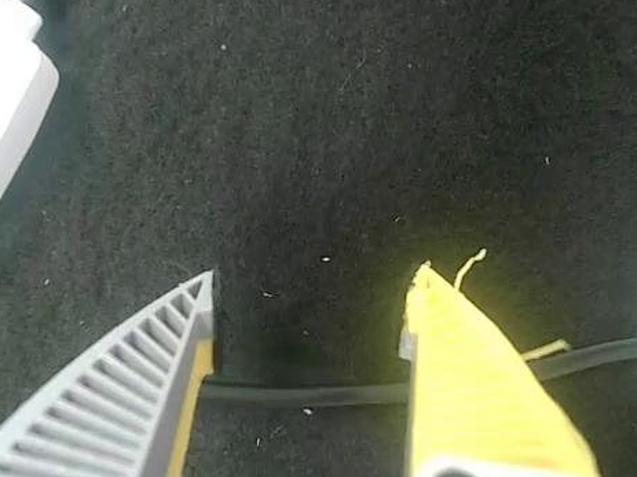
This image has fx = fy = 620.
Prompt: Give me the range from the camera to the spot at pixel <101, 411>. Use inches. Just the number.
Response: 3.6

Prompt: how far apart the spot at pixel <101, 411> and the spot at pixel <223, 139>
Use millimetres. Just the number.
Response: 76

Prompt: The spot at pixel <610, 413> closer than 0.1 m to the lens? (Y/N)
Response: N.

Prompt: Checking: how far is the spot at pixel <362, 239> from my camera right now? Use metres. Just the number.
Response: 0.154

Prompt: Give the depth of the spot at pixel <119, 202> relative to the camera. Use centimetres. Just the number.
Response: 14.6

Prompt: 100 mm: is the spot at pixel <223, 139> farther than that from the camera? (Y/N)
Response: Y.

